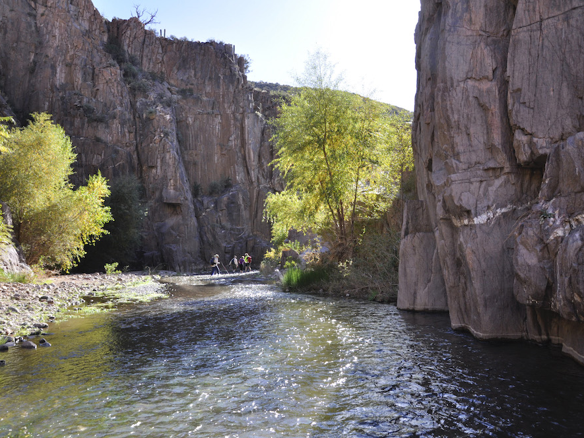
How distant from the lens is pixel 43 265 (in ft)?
72.4

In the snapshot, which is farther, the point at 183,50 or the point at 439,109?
the point at 183,50

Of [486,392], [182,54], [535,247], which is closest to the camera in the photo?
[486,392]

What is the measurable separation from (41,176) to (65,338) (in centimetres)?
1643

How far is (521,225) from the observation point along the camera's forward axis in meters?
7.06

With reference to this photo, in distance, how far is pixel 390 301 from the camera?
13.5m

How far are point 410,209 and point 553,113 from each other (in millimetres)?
4959

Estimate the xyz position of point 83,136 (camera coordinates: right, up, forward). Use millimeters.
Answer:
(-21319, 8392, 40199)

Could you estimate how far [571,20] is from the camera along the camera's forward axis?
7.50 metres

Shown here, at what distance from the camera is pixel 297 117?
17.3 meters

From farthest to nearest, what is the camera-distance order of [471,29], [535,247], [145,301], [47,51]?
[47,51]
[145,301]
[471,29]
[535,247]

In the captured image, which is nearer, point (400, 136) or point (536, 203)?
point (536, 203)

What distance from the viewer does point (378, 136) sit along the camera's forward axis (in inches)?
654

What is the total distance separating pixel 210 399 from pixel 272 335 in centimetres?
371

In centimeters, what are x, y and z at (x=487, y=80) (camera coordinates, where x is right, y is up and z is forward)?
(413, 294, 859)

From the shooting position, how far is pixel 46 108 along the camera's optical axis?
38.9 meters

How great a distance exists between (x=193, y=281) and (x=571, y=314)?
21.4 m

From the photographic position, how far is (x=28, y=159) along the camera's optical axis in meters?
21.5

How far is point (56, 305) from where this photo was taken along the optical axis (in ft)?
40.6

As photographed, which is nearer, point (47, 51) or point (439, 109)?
point (439, 109)

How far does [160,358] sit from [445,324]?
655cm

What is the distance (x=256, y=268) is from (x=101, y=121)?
74.7ft

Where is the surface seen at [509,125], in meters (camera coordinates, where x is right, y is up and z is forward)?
(4.41, 1.90, 8.27)
